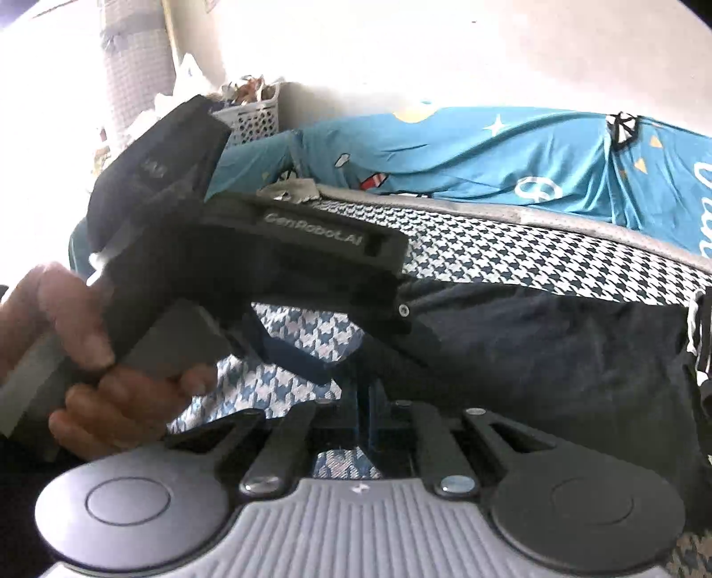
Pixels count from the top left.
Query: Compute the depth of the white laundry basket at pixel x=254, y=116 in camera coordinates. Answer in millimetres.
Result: About 751 mm.
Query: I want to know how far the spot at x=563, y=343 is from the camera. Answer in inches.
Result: I'd say 8.8 in.
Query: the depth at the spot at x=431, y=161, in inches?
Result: The spot at x=431, y=161 sits about 20.6 in away.
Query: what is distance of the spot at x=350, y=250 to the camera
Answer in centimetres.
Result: It's roughly 10.2 cm from the lens.
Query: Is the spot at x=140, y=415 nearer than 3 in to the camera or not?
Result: no
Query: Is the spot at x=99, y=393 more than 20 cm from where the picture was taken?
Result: no
